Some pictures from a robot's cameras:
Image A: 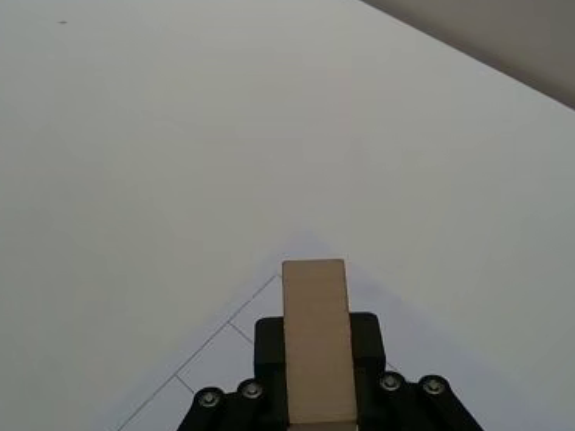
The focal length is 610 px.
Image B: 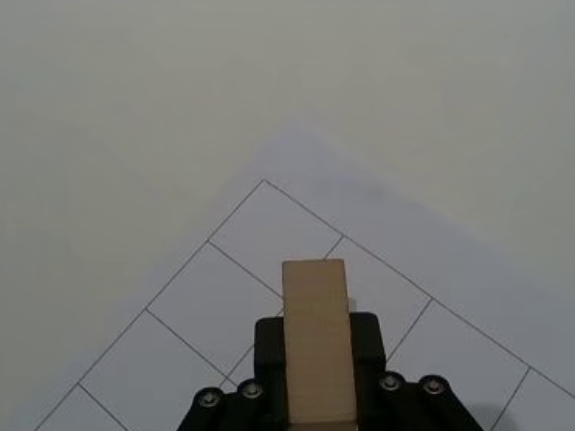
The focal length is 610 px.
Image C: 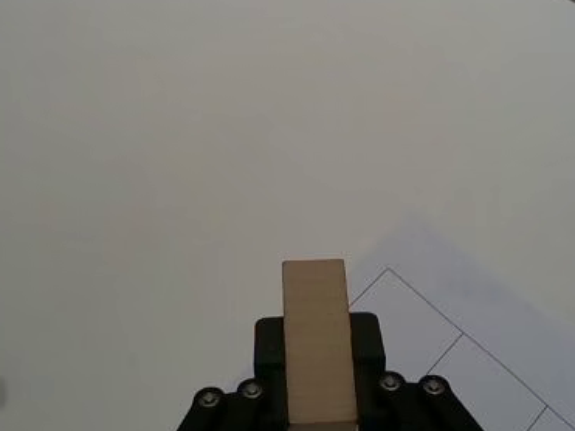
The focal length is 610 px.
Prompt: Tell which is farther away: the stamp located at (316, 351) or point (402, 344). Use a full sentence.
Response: Between point (402, 344) and the stamp located at (316, 351), the one that lies farther from the camera is point (402, 344).

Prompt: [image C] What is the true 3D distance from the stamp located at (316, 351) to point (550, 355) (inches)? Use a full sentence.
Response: The direct distance between the stamp located at (316, 351) and point (550, 355) works out to 4.6 inches.

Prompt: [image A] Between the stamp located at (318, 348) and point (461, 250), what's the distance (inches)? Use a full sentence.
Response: The straight-line distance between the stamp located at (318, 348) and point (461, 250) is 6.1 inches.

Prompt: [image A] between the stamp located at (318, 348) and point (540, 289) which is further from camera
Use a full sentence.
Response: Out of the stamp located at (318, 348) and point (540, 289), the one further from the camera is point (540, 289).

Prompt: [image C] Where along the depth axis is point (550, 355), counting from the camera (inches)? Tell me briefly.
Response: The z-distance from the camera to point (550, 355) is 9.1 inches.

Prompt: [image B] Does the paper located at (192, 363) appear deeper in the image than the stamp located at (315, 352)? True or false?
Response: true

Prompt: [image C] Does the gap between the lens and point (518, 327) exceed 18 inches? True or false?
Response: false

